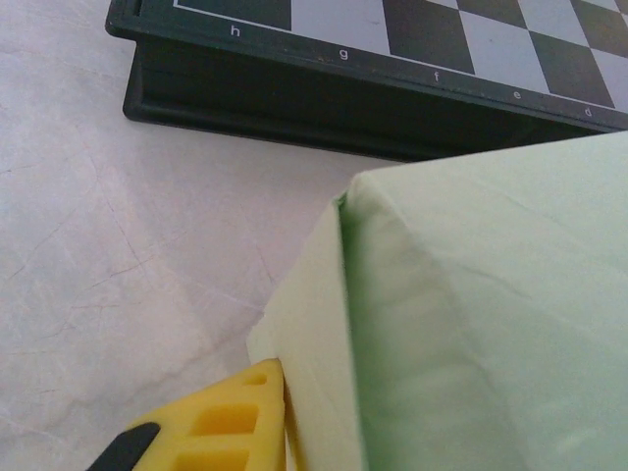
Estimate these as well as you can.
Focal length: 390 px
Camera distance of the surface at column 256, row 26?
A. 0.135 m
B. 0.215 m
A
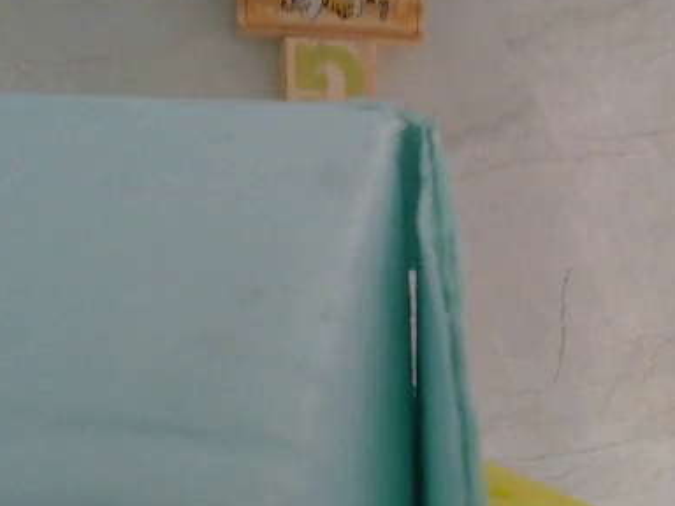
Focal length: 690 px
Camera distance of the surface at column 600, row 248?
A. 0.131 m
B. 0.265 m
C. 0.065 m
B
